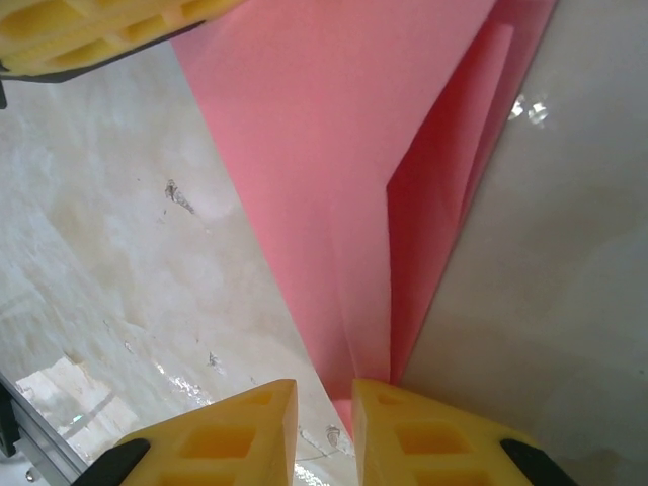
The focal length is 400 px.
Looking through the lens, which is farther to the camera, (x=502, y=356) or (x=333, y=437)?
(x=333, y=437)

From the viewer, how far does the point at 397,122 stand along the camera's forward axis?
0.07 meters

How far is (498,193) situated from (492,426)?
0.04 m

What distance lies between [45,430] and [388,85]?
31.6 centimetres

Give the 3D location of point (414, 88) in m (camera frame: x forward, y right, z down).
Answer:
(0.066, 0.015, -0.027)

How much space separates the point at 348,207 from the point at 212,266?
5.0cm

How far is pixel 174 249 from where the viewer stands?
12.0 centimetres

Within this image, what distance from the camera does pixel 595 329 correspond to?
6.2 centimetres

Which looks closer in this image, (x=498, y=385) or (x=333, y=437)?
(x=498, y=385)

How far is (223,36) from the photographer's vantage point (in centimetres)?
8.6

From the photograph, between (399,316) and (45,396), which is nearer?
(399,316)

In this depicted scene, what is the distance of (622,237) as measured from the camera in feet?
0.19

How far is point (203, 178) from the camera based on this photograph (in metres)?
0.10

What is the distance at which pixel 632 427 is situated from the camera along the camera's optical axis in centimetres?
6.3

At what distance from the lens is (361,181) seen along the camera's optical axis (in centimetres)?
7.8

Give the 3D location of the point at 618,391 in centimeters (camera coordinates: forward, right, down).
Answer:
(6.3, 4.7, 2.3)

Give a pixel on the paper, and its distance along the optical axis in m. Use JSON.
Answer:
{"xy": [324, 152], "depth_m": 0.080}
